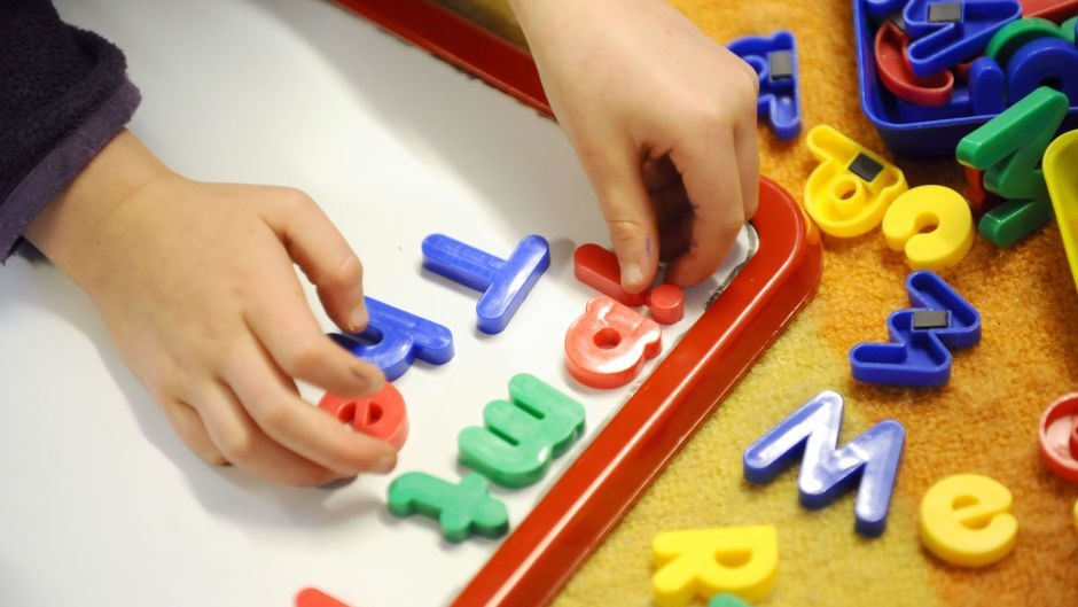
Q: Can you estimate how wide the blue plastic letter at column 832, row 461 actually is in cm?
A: 4
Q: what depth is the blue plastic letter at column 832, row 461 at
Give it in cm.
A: 48
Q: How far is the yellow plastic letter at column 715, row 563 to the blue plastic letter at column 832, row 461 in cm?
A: 4
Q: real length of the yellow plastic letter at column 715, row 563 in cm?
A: 3
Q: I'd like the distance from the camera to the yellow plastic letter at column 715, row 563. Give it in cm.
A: 47
